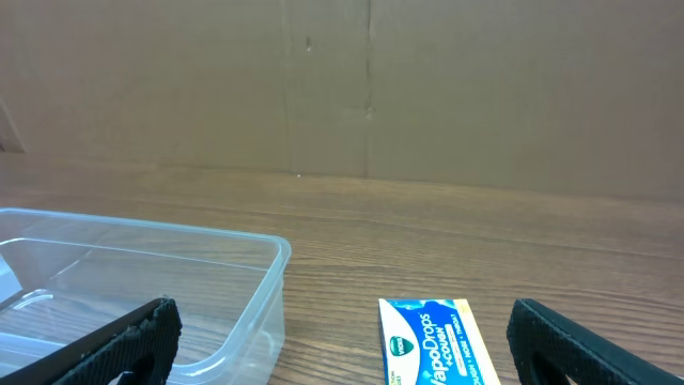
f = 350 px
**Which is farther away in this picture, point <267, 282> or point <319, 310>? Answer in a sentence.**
Between point <267, 282> and point <319, 310>, the object deeper in the scene is point <319, 310>.

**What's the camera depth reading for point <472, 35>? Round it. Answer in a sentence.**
Point <472, 35> sits 51 centimetres from the camera.

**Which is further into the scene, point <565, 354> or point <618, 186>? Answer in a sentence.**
When point <565, 354> and point <618, 186> are compared by camera distance, the farther is point <618, 186>.

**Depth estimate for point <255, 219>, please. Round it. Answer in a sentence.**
Along the camera's viewing axis, point <255, 219> is 52 centimetres out.

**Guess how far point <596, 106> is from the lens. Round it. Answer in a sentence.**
The depth of point <596, 106> is 51 centimetres.

